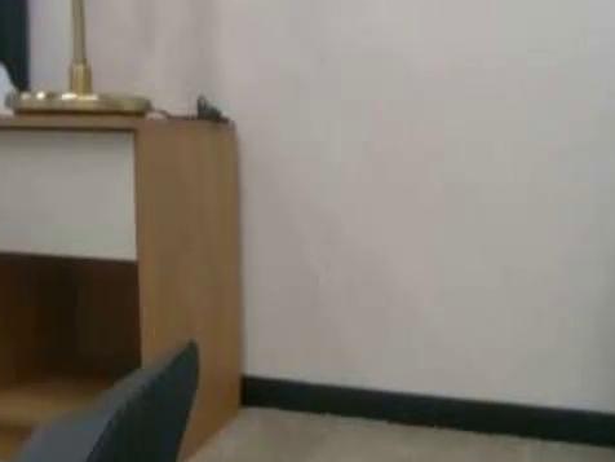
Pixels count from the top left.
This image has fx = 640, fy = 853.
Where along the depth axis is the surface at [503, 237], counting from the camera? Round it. 1.1 m
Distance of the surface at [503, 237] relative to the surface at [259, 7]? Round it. 0.6 m
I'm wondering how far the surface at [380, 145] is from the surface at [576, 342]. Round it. 0.5 m
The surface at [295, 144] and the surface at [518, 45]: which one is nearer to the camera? the surface at [518, 45]
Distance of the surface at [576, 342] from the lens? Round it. 1.1 m
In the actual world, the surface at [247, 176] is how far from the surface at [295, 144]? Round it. 0.1 m
